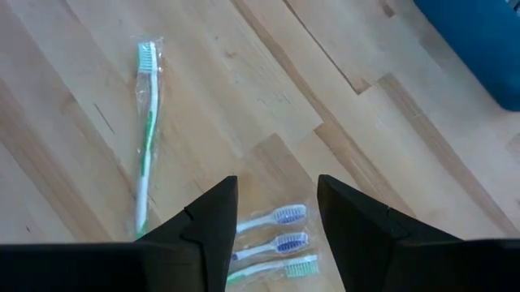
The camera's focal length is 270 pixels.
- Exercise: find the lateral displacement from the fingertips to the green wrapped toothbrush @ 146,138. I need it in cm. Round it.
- left by 11 cm
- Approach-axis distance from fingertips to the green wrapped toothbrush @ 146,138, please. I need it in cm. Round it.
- 14 cm
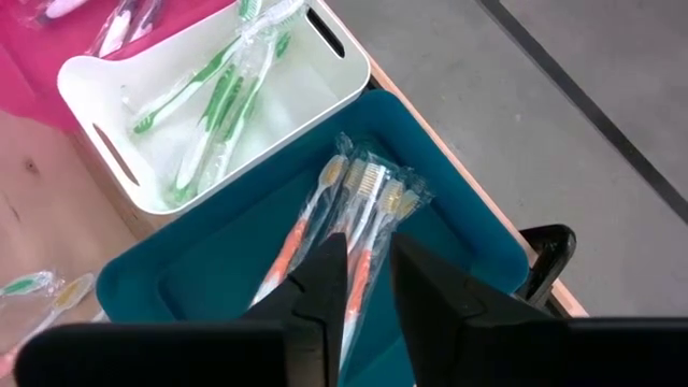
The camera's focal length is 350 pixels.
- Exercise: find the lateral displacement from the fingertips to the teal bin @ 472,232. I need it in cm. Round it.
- right by 10 cm
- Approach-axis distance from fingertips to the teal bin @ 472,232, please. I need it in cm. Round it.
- 17 cm
